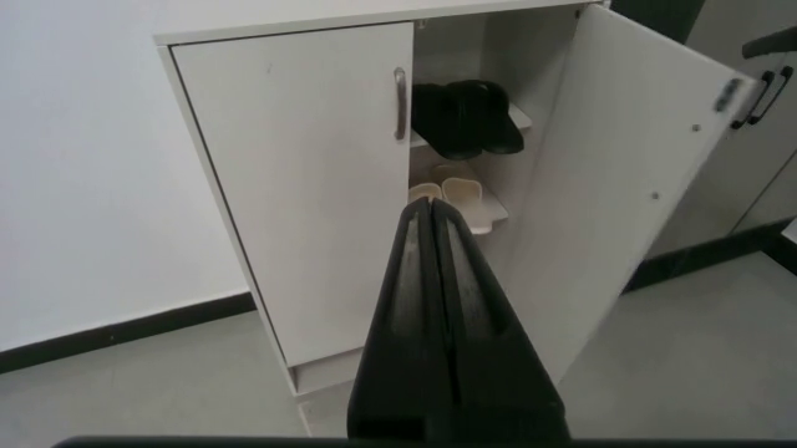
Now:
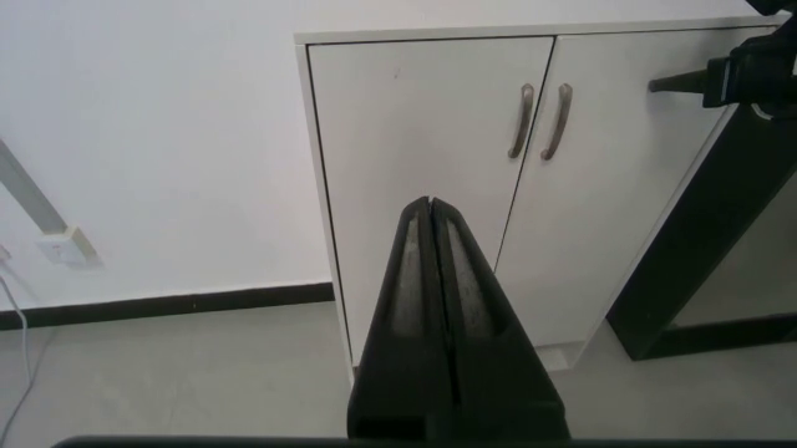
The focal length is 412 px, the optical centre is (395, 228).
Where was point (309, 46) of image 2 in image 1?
[172, 47]
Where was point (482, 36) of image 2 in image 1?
[345, 27]
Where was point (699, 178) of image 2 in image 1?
hidden
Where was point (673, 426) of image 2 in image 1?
[591, 369]
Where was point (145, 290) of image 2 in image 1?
[50, 330]
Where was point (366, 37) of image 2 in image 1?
[230, 35]
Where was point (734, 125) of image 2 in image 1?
hidden
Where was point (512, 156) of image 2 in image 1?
[398, 137]
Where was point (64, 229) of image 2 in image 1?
out of view
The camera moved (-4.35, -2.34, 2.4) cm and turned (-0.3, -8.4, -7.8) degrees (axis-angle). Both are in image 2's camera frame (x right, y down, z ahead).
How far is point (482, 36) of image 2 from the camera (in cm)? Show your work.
Match in image 1: (345, 27)
Lens distortion: small
Corrected for the turn = (345, 27) rotated by (0.3, 8.4, 7.8) degrees = (433, 24)
Shift in x = 433 − 482 = -49 px
Pixels from centre = 433 − 395 = 38 px
Depth = (focal length × move right − pixels from centre × move ahead) ÷ shift = (412 × (-4.35) − 38 × 2.4) ÷ (-49) = (-1792.2 − 91.2) ÷ (-49) = -1883.4 ÷ (-49) = 38.4 cm
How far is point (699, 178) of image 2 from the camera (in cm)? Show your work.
Match in image 1: hidden, so can't triangulate
Depth by eye ≈ 70.0 cm
